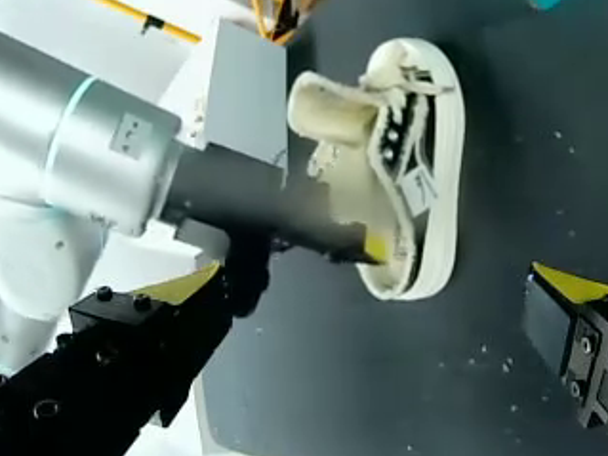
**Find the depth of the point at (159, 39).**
198.0 cm.

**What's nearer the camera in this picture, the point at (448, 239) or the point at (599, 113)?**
The point at (599, 113).

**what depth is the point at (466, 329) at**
32.3 cm.

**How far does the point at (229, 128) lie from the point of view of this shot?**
54.8 cm.

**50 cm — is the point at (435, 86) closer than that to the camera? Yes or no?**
Yes.

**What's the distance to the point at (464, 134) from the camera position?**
34.6 cm.

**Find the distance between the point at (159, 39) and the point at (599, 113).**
224.3 cm.

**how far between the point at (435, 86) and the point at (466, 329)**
21.9 cm.

